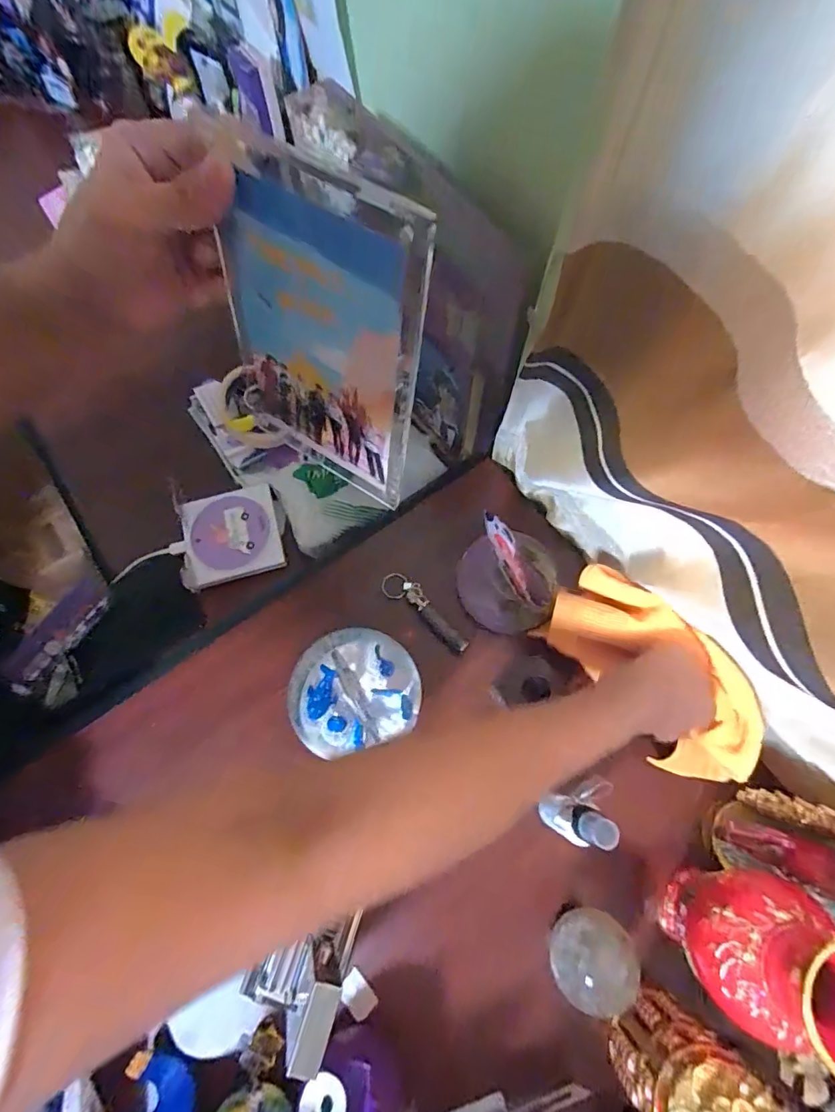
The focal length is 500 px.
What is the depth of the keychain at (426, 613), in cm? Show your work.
Endpoints: (385, 576), (468, 646)
Real span: about 10.1 cm
Span in the image = sqrt((468 - 385)^2 + (646 - 576)^2) = 109 px
Distance = focal length * real span / span in the image = 500 * 10.1 / 109 = 46.3 cm
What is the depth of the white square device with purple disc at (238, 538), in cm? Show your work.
Endpoints: (183, 553), (280, 529)
Real span: about 10.9 cm
Span in the image = sqrt((280 - 183)^2 + (553 - 529)^2) = 100 px
Distance = focal length * real span / span in the image = 500 * 10.9 / 100 = 54.5 cm
